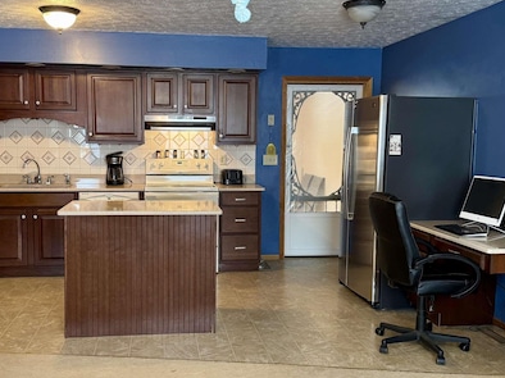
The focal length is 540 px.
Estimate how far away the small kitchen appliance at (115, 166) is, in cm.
565.2
